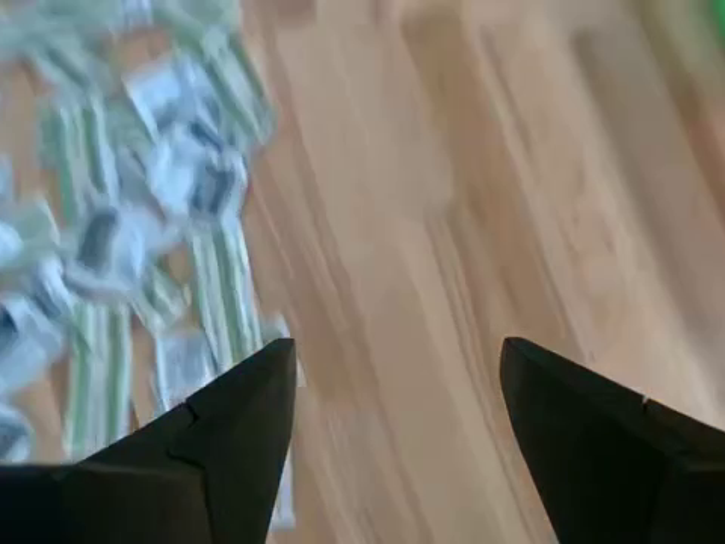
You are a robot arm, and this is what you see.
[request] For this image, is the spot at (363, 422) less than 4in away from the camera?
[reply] No
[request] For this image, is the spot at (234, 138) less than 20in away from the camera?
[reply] Yes
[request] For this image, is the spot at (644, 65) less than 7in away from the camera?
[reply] No
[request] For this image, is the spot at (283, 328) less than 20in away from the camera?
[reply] Yes
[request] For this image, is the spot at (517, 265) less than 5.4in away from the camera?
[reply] No
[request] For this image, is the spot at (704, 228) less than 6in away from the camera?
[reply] No
